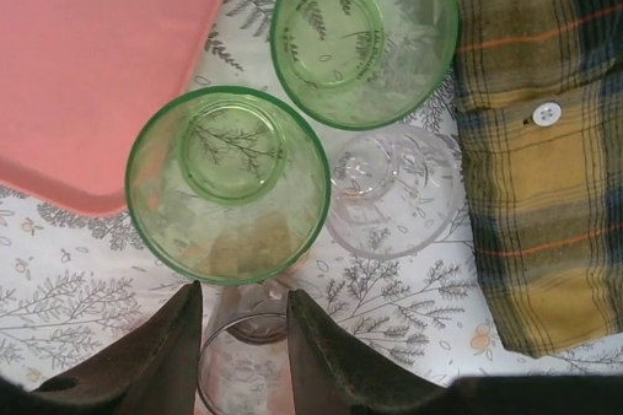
Which border of the image, left or right, is nearer to the salmon-pink tray @ x=21, y=60?
Left.
Gust hitting the plaid cloth @ x=548, y=10 on its outward-facing side: would it move left or right in the photo?
Left.
Which direction, left or right, would you tug the salmon-pink tray @ x=21, y=60 to get it nearer the middle of the image?
Right.
